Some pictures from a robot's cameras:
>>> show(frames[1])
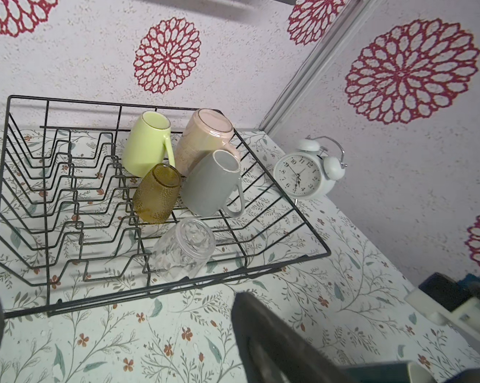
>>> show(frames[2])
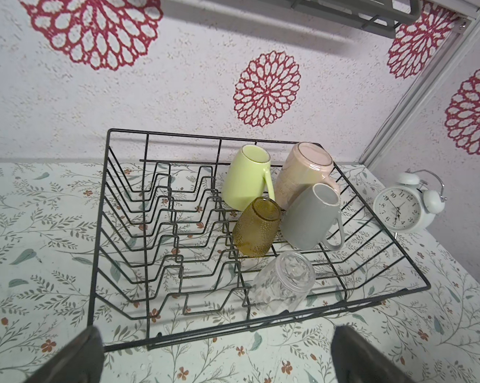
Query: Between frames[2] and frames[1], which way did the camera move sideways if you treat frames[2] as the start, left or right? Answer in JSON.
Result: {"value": "right"}
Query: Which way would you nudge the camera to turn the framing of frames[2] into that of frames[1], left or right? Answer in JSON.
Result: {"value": "right"}
